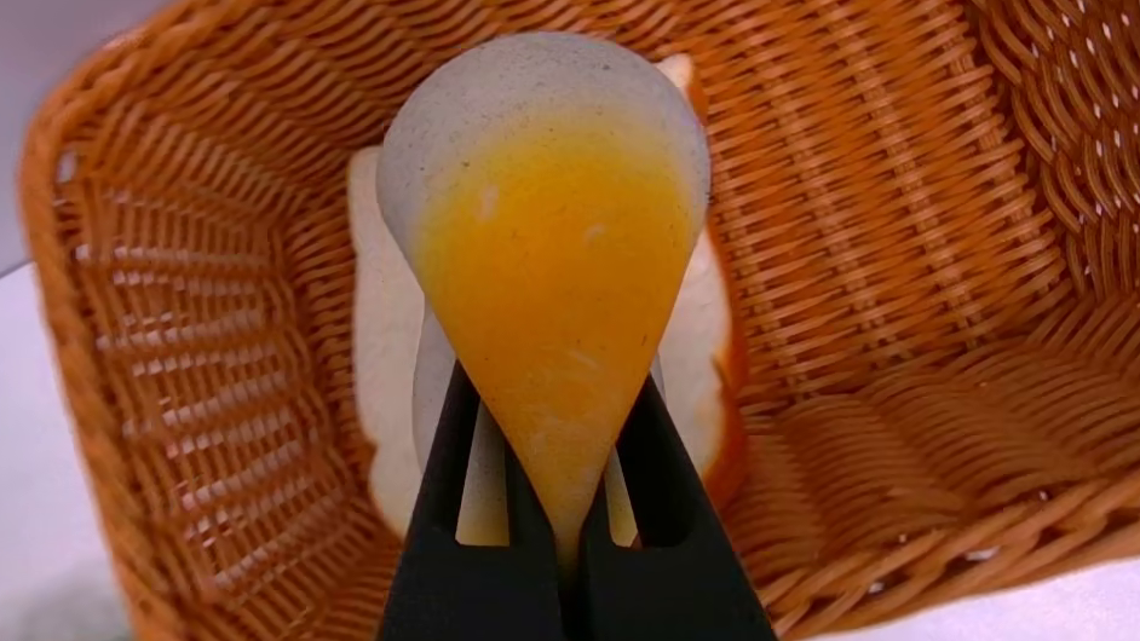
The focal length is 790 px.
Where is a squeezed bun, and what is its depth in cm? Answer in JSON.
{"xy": [552, 246], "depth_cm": 8.4}
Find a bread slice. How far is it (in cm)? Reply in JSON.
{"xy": [383, 377], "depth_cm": 21.5}
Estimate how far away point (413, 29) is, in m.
0.23
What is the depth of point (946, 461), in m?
0.17
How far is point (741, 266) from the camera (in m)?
0.23
